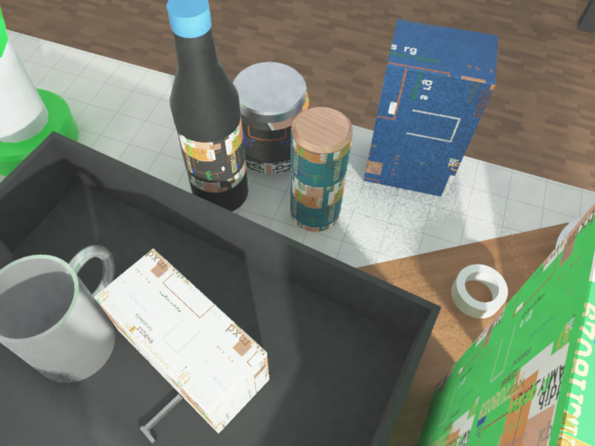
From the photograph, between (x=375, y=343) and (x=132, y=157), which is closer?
(x=375, y=343)

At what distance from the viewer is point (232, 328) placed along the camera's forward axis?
41.5 cm

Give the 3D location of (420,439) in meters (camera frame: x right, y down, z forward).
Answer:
(0.101, 0.178, 0.437)

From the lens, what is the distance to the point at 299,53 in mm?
1748

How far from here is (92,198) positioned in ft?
1.862

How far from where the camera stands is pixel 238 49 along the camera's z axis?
175.3 cm

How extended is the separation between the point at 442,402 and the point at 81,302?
0.285 metres

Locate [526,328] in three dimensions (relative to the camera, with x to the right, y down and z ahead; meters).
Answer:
(0.110, 0.051, 0.256)

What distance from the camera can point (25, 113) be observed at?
547 millimetres

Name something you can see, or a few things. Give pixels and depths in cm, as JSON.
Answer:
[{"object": "mug", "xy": [44, 303], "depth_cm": 46.9}, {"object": "box", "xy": [186, 338], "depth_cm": 40.9}]

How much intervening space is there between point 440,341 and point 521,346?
24.8 cm

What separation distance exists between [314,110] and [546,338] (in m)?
0.296

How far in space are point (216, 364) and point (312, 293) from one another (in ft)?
0.466

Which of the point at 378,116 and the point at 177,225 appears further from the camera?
the point at 177,225

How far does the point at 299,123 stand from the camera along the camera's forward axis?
0.455 m

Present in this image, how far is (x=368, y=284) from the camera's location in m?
0.447

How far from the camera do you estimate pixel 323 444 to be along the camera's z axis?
1.449 ft
